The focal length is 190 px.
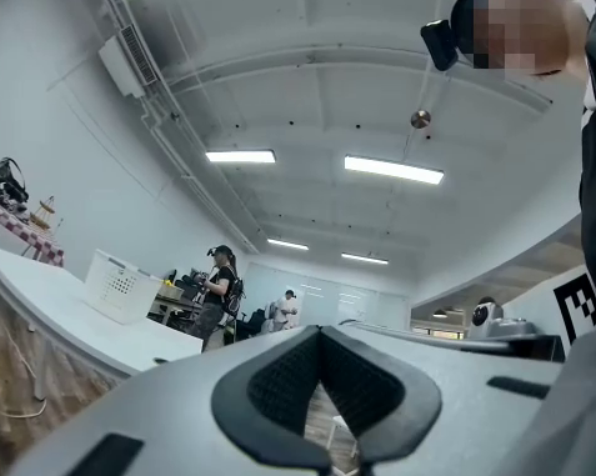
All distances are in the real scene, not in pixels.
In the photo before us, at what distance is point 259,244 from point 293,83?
5.19m

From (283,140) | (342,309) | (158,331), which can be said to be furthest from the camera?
(342,309)

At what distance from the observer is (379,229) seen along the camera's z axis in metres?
4.61

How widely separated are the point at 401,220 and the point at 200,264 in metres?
5.06

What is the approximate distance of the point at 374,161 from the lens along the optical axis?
1908mm

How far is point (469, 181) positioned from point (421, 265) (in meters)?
2.98

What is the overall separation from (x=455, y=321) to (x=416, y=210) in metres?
5.34

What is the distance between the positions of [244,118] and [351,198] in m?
2.58

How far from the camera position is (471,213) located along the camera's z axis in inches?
104.92

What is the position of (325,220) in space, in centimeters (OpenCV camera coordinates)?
(73.9, -47.7, 504.1)

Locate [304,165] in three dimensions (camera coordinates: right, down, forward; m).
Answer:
(0.103, -1.385, 3.460)

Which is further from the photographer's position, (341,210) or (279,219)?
(279,219)

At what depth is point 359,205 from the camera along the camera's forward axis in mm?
4025

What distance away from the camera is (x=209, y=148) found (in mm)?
3729

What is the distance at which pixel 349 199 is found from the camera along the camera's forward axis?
12.936 ft

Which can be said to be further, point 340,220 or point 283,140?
point 340,220

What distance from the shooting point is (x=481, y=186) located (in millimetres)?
2338

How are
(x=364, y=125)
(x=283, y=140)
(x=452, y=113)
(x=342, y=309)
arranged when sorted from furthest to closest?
(x=342, y=309) → (x=283, y=140) → (x=364, y=125) → (x=452, y=113)

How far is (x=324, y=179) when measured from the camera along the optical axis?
363.2 cm

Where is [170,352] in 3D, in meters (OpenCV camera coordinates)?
(-0.492, 0.431, 0.591)

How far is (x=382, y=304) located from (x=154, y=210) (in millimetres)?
5941

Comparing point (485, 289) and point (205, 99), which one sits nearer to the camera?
point (205, 99)

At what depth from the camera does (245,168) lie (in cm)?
401.1
